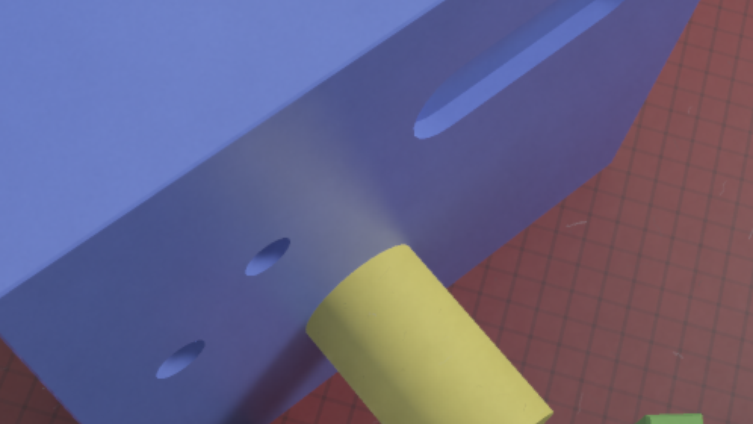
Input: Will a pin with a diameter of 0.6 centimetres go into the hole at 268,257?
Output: Yes
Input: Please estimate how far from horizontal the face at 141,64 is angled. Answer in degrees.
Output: ~0 deg
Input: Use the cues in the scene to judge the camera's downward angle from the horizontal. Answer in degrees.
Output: ~65 deg
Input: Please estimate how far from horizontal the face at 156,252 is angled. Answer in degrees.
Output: ~90 deg
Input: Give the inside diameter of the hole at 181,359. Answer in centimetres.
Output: ~1.3 centimetres
